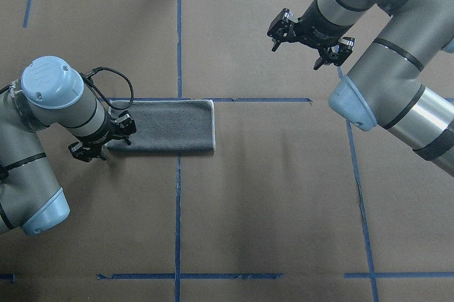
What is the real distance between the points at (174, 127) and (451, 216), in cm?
62.9
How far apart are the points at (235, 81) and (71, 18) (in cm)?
46.0
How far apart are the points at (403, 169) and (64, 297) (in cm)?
77.5
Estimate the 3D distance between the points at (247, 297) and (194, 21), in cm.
67.9
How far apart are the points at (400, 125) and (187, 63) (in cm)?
55.0
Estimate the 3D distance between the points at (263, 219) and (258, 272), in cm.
11.0
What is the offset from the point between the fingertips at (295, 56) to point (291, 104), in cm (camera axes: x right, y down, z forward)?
3.1, 8.2, 14.2
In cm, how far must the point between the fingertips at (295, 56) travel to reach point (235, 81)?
19.1
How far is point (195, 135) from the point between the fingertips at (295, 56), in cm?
27.2
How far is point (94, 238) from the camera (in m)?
0.784
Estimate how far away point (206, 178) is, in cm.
82.7
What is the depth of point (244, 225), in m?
0.792
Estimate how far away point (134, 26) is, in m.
0.974
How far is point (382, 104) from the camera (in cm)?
49.8
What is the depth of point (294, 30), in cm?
67.5
